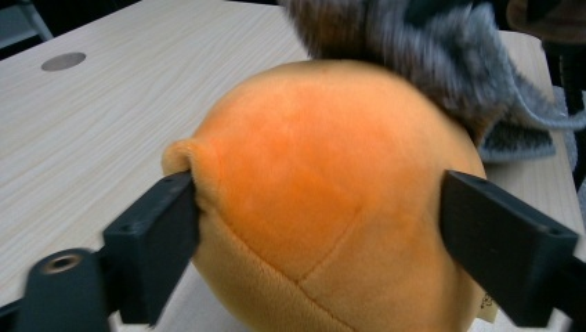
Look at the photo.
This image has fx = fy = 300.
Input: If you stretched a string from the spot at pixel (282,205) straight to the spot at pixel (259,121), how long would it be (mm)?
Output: Approximately 25 mm.
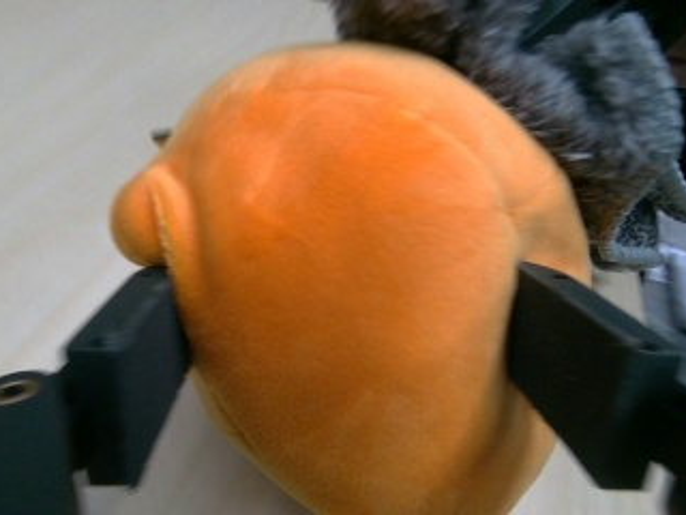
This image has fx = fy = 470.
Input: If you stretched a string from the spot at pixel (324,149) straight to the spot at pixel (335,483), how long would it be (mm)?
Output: Approximately 59 mm.
